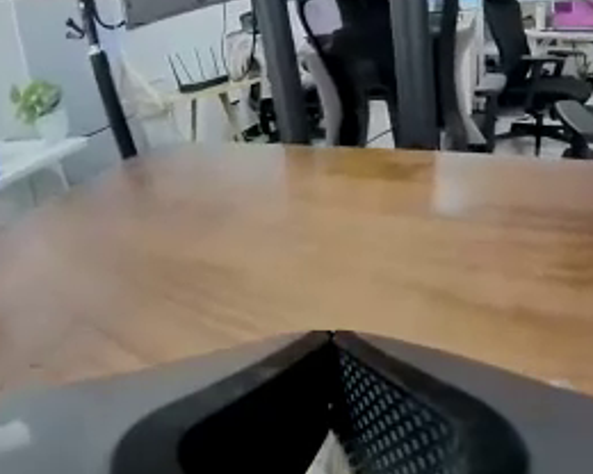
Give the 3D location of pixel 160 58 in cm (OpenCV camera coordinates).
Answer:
(-78.8, -97.4, 172.5)

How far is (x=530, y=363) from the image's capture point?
6.35 inches

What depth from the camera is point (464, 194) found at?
311 millimetres

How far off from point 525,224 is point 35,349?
414mm

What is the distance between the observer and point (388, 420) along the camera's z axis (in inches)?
3.34

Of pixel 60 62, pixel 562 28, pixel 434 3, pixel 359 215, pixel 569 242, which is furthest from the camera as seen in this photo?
pixel 562 28

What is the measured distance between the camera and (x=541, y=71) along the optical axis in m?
1.71

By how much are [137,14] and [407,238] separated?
79.9 cm

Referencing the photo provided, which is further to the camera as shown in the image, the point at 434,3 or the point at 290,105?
the point at 434,3

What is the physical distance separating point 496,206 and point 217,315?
25.5 centimetres

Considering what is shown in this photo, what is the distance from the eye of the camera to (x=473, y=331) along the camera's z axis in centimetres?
18.9

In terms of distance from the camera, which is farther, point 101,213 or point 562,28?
point 562,28

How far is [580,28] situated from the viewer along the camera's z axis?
1.74 m

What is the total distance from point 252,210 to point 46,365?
235 mm

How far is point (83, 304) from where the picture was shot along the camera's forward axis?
289 millimetres

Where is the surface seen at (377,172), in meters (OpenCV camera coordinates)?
(0.095, -0.075, 0.391)

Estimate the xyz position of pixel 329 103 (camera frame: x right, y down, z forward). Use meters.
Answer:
(0.113, -0.475, 1.162)

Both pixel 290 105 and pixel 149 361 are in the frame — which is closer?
pixel 149 361

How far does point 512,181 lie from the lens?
0.31 m

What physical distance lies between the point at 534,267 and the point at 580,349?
73mm

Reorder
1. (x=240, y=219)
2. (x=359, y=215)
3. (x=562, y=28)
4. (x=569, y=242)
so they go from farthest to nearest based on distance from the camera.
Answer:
(x=562, y=28) > (x=240, y=219) > (x=359, y=215) > (x=569, y=242)

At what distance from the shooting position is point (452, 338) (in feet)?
0.62
